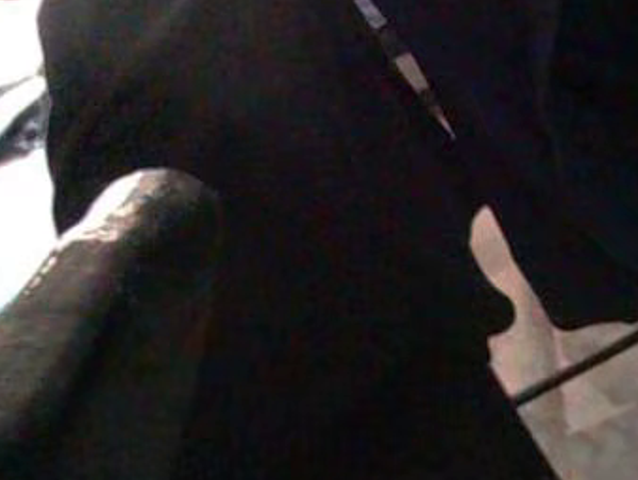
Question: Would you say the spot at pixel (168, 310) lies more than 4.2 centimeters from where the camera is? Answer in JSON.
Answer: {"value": true}

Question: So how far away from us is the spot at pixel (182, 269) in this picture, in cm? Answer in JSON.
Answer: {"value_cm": 8.7}

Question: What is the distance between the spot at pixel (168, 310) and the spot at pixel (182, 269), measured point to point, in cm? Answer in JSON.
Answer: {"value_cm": 0.6}

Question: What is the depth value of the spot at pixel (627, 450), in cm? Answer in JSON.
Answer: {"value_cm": 84.5}

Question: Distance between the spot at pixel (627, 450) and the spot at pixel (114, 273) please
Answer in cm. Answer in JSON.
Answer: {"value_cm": 88.1}

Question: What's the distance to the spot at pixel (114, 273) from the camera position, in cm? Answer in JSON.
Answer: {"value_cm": 7.6}

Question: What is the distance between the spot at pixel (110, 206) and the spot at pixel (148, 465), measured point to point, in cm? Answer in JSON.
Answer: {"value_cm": 2.7}

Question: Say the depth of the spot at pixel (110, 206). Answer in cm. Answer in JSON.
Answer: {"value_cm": 8.7}

